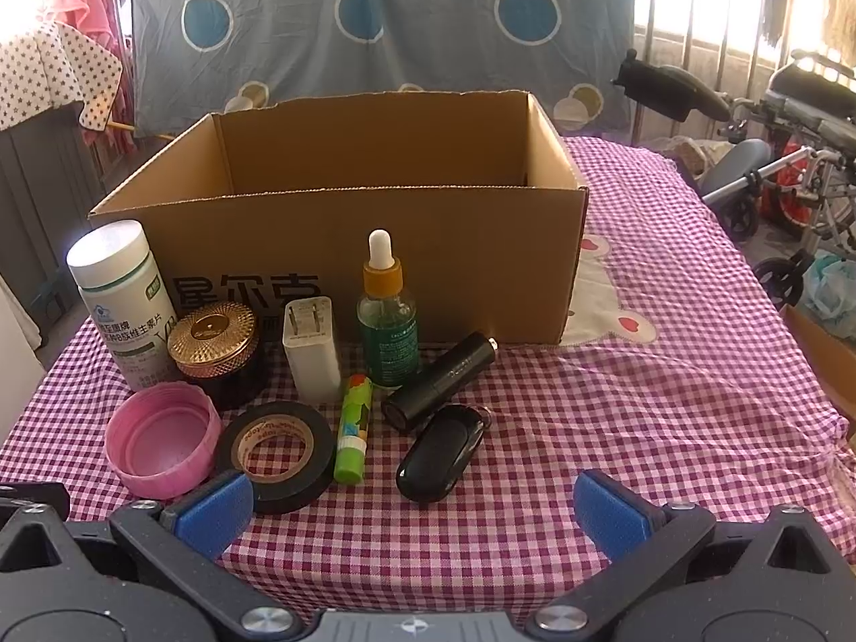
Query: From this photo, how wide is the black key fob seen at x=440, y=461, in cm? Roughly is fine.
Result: 3 cm
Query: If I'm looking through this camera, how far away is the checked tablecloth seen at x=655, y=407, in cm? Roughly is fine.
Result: 28 cm
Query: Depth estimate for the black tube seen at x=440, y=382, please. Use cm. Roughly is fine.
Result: 28 cm
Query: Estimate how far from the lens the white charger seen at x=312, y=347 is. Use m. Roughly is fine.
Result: 0.26 m
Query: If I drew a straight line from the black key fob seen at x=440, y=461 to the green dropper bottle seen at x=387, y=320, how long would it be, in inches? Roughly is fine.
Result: 3 in
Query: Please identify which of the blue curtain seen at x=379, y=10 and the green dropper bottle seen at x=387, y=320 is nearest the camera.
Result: The green dropper bottle
